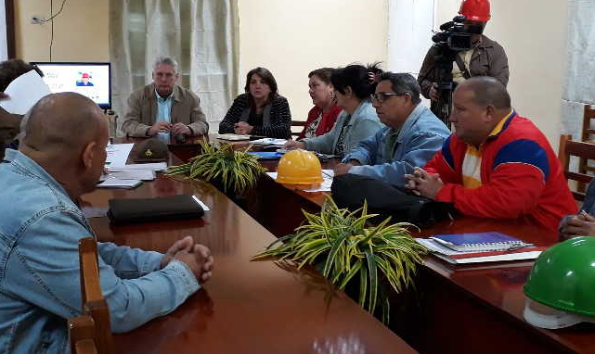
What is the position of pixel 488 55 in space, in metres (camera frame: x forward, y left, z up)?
(4.32, -1.28, 0.82)

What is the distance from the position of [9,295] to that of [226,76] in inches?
195

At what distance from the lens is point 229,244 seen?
5.66 ft

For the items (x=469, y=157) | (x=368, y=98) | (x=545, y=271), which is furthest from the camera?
(x=368, y=98)

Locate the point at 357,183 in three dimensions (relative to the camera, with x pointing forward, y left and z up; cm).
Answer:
(208, -19, -2)

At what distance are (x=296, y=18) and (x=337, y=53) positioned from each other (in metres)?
0.53

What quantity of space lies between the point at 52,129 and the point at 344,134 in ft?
8.50

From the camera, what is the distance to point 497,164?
2211 millimetres

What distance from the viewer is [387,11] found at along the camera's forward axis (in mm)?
6306

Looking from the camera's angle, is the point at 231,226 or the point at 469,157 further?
the point at 469,157

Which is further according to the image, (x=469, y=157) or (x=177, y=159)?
(x=177, y=159)

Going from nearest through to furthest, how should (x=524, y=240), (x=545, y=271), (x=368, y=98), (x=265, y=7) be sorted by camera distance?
(x=545, y=271) → (x=524, y=240) → (x=368, y=98) → (x=265, y=7)

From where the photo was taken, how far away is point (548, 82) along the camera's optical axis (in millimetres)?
4474

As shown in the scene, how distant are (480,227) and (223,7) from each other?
430 centimetres

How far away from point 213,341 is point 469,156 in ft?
5.14

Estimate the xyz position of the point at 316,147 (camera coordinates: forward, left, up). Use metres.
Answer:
(3.90, -0.11, 0.18)

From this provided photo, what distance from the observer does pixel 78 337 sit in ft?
2.11

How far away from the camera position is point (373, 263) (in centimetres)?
157

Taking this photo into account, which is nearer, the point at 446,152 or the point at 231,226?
the point at 231,226

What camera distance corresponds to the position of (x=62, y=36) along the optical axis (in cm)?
544

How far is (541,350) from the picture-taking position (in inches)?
51.3

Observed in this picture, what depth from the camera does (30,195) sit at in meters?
1.08

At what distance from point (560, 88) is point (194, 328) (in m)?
3.84
